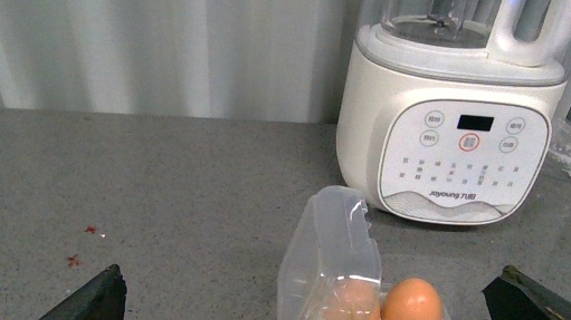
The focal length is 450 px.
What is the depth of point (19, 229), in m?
0.443
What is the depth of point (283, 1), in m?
0.607
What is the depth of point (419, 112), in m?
0.399
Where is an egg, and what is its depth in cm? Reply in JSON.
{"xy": [412, 310], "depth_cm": 31.0}
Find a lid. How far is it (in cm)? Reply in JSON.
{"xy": [330, 270], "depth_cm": 23.2}
